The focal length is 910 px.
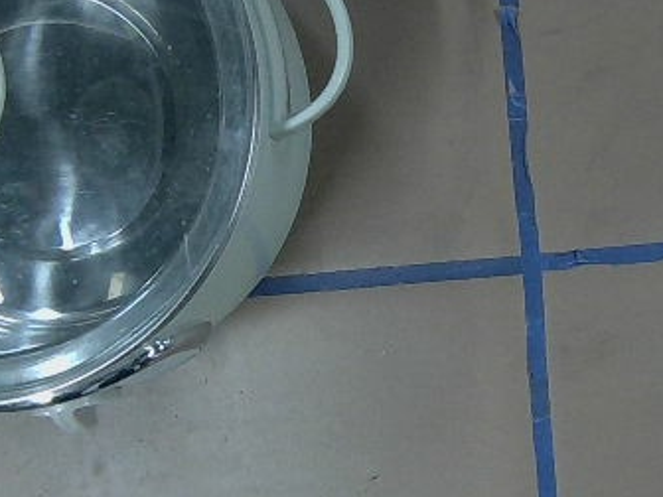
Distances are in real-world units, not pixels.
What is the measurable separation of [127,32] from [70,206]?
0.086 meters

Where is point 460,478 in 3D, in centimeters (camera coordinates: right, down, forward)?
(6.9, 12.4, 48.5)

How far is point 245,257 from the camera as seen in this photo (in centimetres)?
39.7

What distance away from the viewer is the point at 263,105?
1.171 ft

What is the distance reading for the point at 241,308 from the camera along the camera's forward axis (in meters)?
0.494

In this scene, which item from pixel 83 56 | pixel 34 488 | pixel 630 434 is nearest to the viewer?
pixel 83 56

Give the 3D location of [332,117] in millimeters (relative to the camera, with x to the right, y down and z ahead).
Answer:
(1, -69, 483)

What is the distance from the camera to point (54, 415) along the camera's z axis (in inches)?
20.14

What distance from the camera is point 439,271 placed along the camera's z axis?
1.574 ft

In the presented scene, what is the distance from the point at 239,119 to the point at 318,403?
0.624ft

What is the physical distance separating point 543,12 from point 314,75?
0.123 m

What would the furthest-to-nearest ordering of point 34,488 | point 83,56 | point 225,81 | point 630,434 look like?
point 34,488 → point 630,434 → point 83,56 → point 225,81

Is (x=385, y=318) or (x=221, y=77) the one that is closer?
(x=221, y=77)

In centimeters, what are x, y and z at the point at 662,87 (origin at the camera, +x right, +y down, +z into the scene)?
(17.1, -8.4, 45.9)

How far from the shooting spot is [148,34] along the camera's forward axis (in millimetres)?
447

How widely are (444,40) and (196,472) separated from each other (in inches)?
10.48

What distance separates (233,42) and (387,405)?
219 millimetres

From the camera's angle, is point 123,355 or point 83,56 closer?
point 123,355

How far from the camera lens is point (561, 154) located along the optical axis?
468 millimetres

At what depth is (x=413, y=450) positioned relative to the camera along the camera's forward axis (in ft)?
1.600

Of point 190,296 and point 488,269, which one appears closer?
point 190,296

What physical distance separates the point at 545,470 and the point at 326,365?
0.131 meters

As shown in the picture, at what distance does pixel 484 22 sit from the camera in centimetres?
46.9
